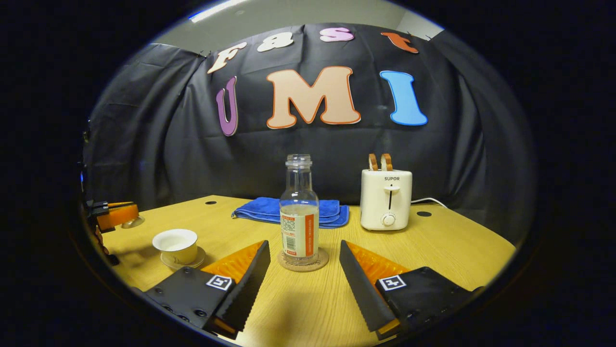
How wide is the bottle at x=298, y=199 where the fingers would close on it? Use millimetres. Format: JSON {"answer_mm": 53}
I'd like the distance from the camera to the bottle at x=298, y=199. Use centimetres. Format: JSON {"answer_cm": 20.6}
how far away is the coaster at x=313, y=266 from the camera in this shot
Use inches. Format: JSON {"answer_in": 8.2}
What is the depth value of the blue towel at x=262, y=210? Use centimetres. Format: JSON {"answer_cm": 48.2}
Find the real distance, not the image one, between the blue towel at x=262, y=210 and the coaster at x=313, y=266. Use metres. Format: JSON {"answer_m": 0.320}
